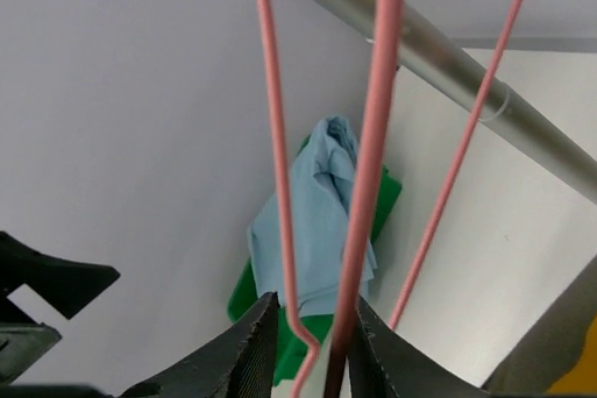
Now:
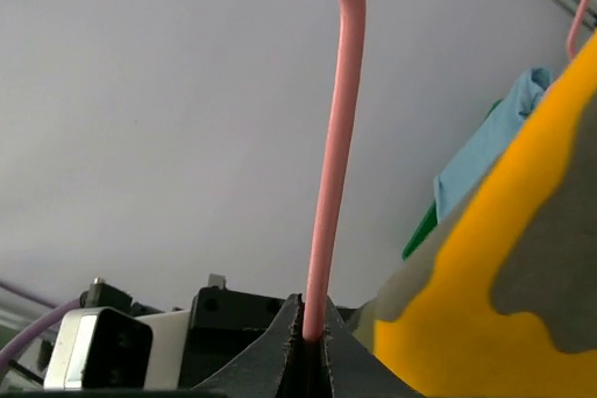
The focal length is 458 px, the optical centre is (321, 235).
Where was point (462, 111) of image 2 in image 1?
[271, 150]
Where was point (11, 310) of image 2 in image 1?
out of view
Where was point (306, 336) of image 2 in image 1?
on the gripper
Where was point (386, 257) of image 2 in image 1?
[212, 312]
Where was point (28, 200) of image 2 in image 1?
out of view
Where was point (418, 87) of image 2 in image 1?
[215, 130]
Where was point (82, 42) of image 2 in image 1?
out of view
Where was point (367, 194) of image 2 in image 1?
[174, 253]
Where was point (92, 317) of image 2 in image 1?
out of view
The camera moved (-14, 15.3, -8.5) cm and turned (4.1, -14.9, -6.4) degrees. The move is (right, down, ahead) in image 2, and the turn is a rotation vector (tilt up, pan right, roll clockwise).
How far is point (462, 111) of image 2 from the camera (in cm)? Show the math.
In image 1: (271, 150)
Lens distortion: small
With the camera's turn undone = (271, 150) rotated by (-4.1, 14.9, 6.4) degrees = (399, 185)
Parallax in y = 185 − 111 = 74 px
Pixels from centre = 185 − 235 = -50 px
Depth = (focal length × move down − pixels from centre × move ahead) ÷ parallax = (458 × 15.3 − (-50) × (-8.5)) ÷ 74 = (7007.4 − 425) ÷ 74 = 6582.4 ÷ 74 = 89.0 cm
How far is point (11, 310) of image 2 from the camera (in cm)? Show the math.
In image 1: out of view, so can't triangulate
Estimated depth ≈ 85.3 cm
